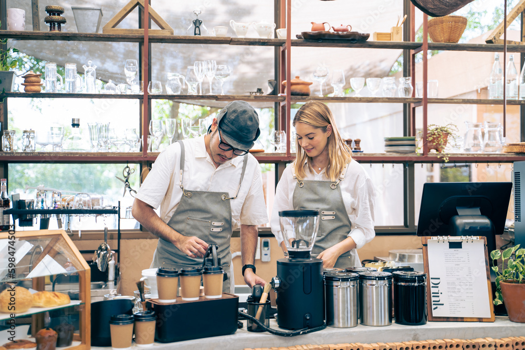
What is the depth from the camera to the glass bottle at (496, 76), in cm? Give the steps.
Opposite edges: (496, 53), (496, 98)
Actual span parallel to the image plane ≈ 34.7 cm
Span in pixels = 98 - 53 = 45 px
Focal length ≈ 460 px
Distance = focal length * actual span / span in pixels = 460 * 34.7 / 45 = 354.7 cm
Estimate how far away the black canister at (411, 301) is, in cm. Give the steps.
Opposite edges: (409, 271), (410, 325)
Actual span parallel to the image plane ≈ 18.8 cm
Span in pixels = sqrt((410 - 409)^2 + (325 - 271)^2) = 54 px
Distance = focal length * actual span / span in pixels = 460 * 18.8 / 54 = 160.1 cm
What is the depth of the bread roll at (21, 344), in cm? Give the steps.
Opposite edges: (2, 345), (36, 344)
Actual span parallel to the image plane ≈ 9.6 cm
Span in pixels = sqrt((36 - 2)^2 + (345 - 344)^2) = 34 px
Distance = focal length * actual span / span in pixels = 460 * 9.6 / 34 = 129.9 cm
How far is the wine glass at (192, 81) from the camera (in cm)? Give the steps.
Opposite edges: (188, 66), (194, 94)
Actual span parallel to the image plane ≈ 20.2 cm
Span in pixels = sqrt((194 - 188)^2 + (94 - 66)^2) = 29 px
Distance = focal length * actual span / span in pixels = 460 * 20.2 / 29 = 320.4 cm
